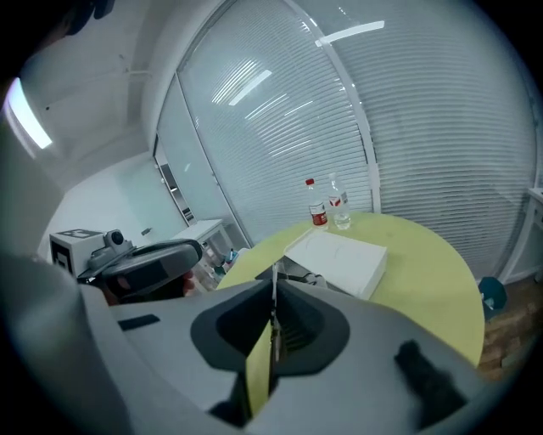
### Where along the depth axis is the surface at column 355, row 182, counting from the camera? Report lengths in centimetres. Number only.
53.4

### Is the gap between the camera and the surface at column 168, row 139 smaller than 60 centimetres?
No

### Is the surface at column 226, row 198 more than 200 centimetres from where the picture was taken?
No

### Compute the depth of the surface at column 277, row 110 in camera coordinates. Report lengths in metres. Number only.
0.556

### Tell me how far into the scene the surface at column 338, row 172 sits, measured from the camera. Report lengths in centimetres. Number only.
56.0

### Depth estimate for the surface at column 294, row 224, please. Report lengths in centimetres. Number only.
70.5

